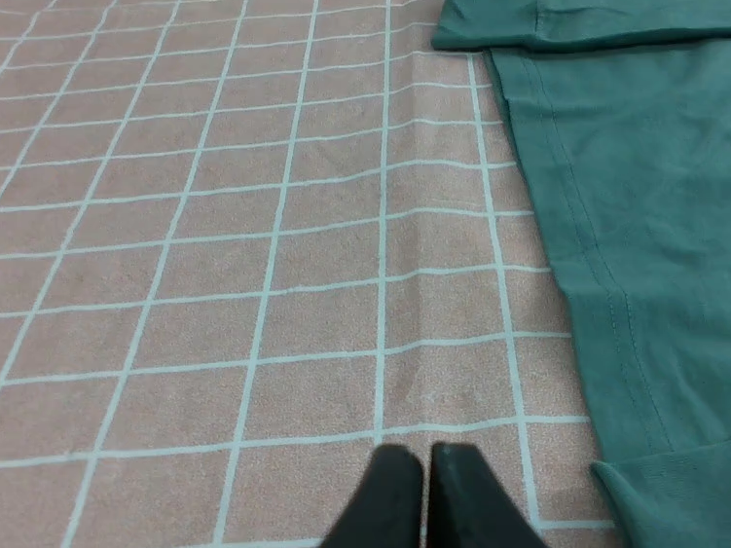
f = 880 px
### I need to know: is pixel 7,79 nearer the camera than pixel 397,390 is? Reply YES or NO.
NO

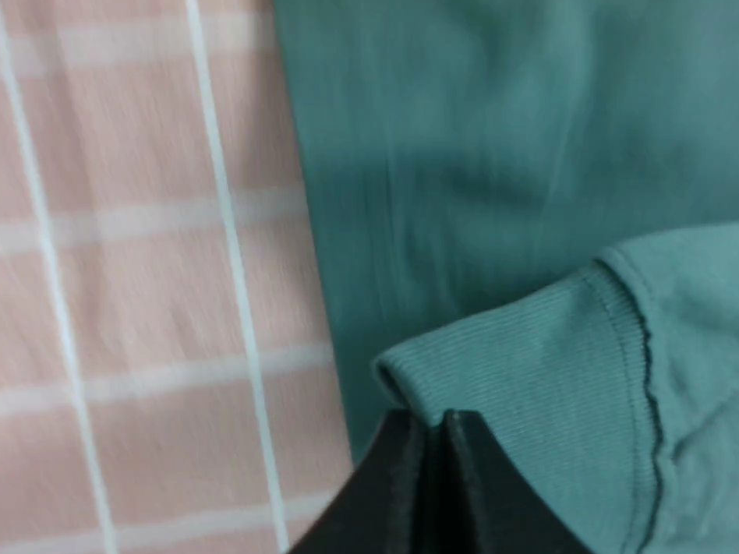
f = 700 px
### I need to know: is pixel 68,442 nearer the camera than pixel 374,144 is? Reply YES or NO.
NO

